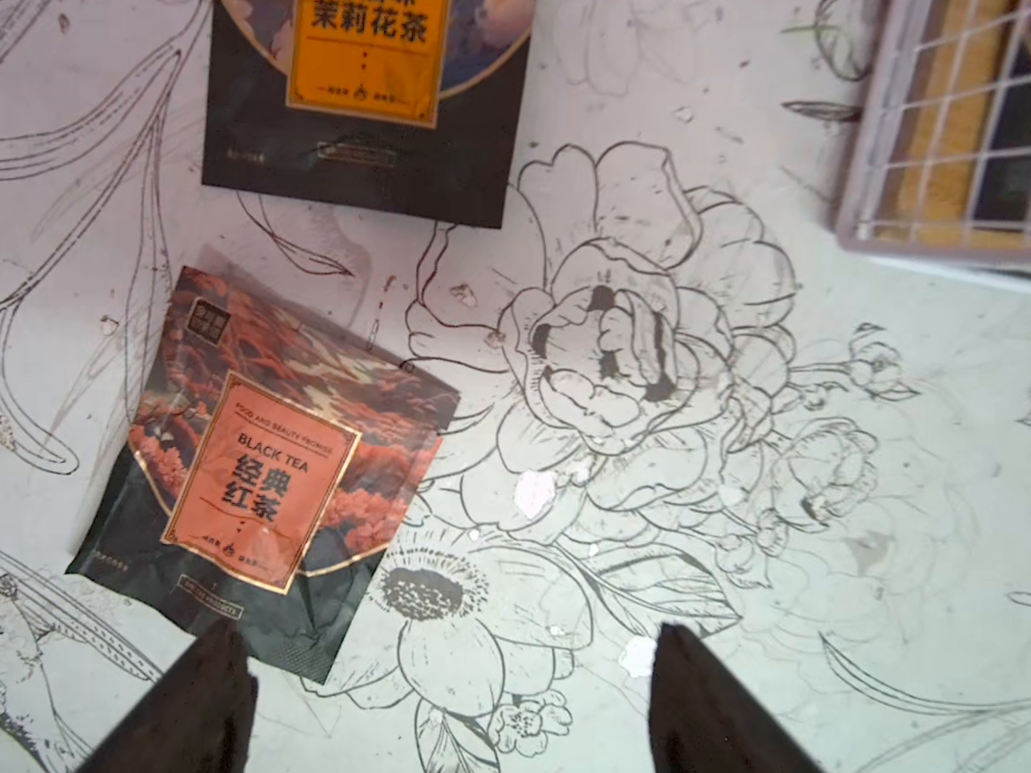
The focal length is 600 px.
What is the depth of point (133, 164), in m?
0.153
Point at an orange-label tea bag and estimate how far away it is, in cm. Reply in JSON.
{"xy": [275, 455], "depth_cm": 15.7}
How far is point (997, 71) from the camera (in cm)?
13.2
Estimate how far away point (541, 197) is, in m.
0.157
